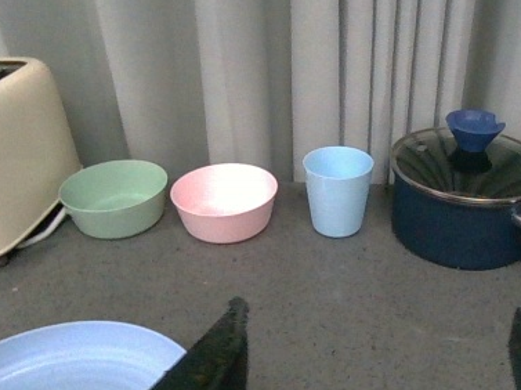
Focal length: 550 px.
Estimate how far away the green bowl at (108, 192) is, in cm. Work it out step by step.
Real size ≈ 11.1 cm
Edge pixels: (63, 203), (165, 196)
Apparent size = √((165 − 63)² + (203 − 196)²) = 102 px
Depth = focal length × real size ÷ apparent size = 550 × 11.1 ÷ 102 = 59.9 cm
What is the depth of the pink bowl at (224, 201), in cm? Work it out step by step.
Real size ≈ 11.1 cm
Edge pixels: (173, 203), (272, 203)
Apparent size = 272 − 173 = 99 px
Depth = focal length × real size ÷ apparent size = 550 × 11.1 ÷ 99 = 61.7 cm
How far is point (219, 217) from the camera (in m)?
0.569
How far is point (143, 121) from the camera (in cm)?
69.5
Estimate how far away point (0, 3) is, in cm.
61.5
